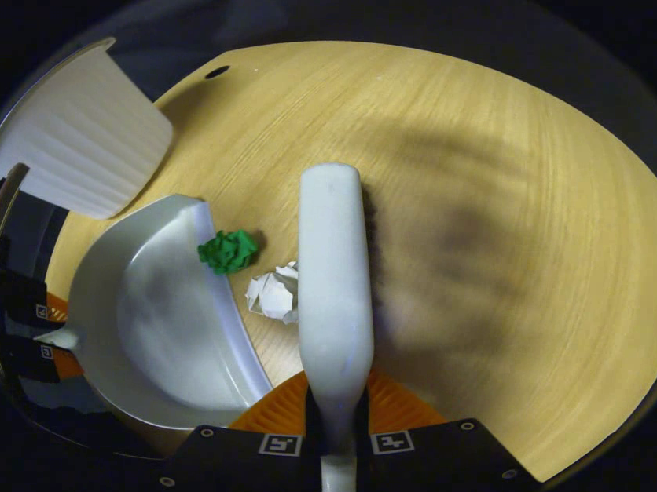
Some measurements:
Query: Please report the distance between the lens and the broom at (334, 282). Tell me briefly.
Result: Approximately 11.1 centimetres.
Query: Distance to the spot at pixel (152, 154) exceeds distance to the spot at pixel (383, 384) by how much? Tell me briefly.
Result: By about 11.2 centimetres.
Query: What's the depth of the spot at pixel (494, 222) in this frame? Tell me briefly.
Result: I'd say 15.8 centimetres.
